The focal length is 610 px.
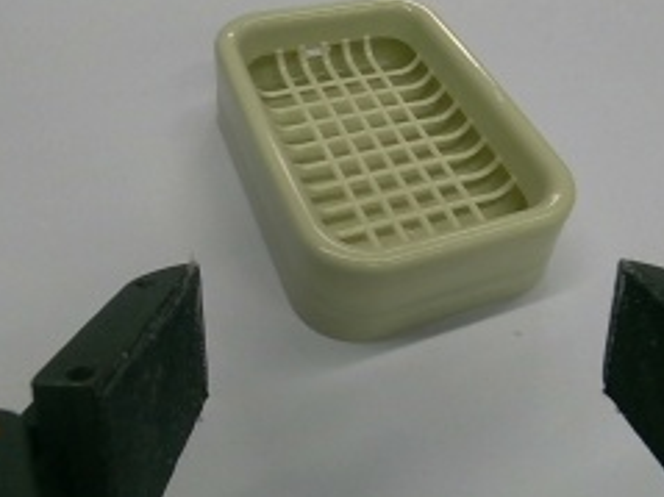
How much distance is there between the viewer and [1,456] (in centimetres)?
6.1

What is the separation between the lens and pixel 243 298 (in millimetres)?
181

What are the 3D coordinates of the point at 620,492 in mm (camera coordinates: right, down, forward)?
(74, 62, 150)

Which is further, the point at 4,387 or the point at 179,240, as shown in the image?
the point at 179,240

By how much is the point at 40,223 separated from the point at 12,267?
1.8 cm

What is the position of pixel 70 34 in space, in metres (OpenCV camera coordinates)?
(-0.111, -0.091, 0.261)

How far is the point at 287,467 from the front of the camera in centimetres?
15.0

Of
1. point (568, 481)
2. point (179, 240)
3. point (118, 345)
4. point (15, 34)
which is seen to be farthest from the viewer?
point (15, 34)

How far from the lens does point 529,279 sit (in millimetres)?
183

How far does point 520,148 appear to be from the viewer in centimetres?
18.7

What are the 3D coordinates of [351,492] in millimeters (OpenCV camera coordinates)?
(5, 60, 147)

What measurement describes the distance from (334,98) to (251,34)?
3.7cm

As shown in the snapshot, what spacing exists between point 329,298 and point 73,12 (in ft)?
0.645

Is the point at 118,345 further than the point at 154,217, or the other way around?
the point at 154,217

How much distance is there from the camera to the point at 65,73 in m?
0.244

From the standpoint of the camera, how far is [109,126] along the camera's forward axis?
22.6cm

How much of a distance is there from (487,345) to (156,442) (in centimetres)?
11.8

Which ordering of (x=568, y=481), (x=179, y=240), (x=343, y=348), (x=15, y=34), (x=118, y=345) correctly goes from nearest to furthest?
(x=118, y=345) → (x=568, y=481) → (x=343, y=348) → (x=179, y=240) → (x=15, y=34)

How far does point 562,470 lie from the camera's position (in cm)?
15.3

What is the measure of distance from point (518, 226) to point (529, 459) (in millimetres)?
62

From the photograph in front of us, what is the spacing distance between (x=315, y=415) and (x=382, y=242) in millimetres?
53

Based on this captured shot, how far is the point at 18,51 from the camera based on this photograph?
0.824 ft

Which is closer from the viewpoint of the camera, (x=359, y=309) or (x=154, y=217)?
(x=359, y=309)
